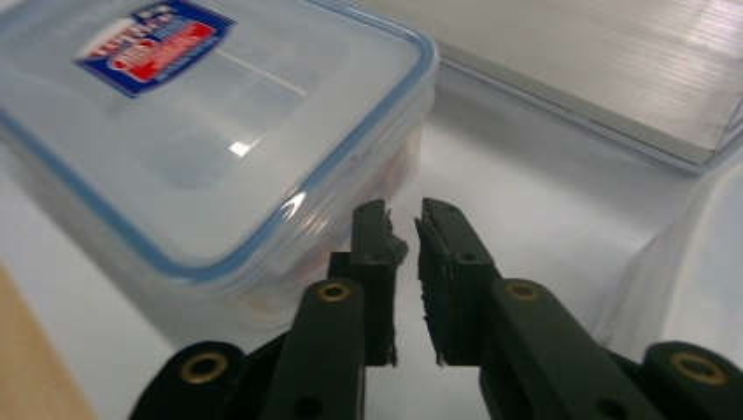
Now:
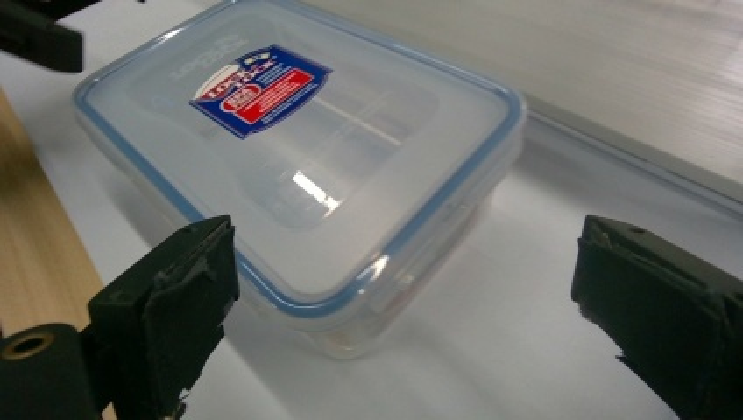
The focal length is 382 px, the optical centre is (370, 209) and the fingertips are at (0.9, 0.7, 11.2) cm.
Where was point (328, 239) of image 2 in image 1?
[226, 197]
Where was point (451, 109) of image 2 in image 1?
[361, 57]
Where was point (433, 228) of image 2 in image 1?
[339, 180]
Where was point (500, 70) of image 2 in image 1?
[428, 24]
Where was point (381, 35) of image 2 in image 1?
out of view
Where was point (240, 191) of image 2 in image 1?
[130, 153]
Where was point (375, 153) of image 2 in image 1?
[280, 104]
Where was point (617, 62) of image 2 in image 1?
[545, 13]
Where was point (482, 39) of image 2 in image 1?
out of view
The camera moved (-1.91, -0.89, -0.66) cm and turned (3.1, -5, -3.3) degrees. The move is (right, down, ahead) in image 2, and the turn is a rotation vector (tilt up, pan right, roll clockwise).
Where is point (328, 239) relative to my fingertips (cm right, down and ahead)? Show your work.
Match in image 1: (226, 197)
Lens distortion: small
With the camera's turn undone = (226, 197) rotated by (-3.1, 5, 3.3) degrees = (263, 211)
Shift in x = 263 - 328 = -65 px
Pixels from centre = 263 - 370 = -107 px
Depth = (focal length * move right - pixels from centre * move ahead) / shift = (382 * (-1.91) - (-107) * (-0.66)) / (-65) = (-729.62 - 70.62) / (-65) = -800.24 / (-65) = 12.3 cm
Right of the camera = (x - centre x) * depth / focal length = (328 - 370) * 12.3 / 382 = -1.4 cm
Down from the camera = (y - centre y) * depth / focal length = (239 - 209) * 12.3 / 382 = 1.0 cm
Offset = (right, down, depth) - fingertips = (-1.4, 1.0, 12.3) - (0.9, 0.7, 11.2) = (-2.3, 0.3, 1.1) cm
Would closing now pinch that exact spot? maybe
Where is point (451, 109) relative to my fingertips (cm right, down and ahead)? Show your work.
Match in image 1: (361, 57)
Lens distortion: small
With the camera's turn undone = (361, 57) rotated by (-3.1, 5, 3.3) degrees = (402, 81)
Shift in x = 402 - 451 = -49 px
Pixels from centre = 402 - 370 = 32 px
Depth = (focal length * move right - pixels from centre * move ahead) / shift = (382 * (-1.91) - 32 * (-0.66)) / (-49) = (-729.62 - (-21.12)) / (-49) = -708.5 / (-49) = 14.5 cm
Right of the camera = (x - centre x) * depth / focal length = (451 - 370) * 14.5 / 382 = 3.1 cm
Down from the camera = (y - centre y) * depth / focal length = (109 - 209) * 14.5 / 382 = -3.8 cm
Offset = (right, down, depth) - fingertips = (3.1, -3.8, 14.5) - (0.9, 0.7, 11.2) = (2.2, -4.5, 3.3) cm
Would closing now pinch that exact spot? no
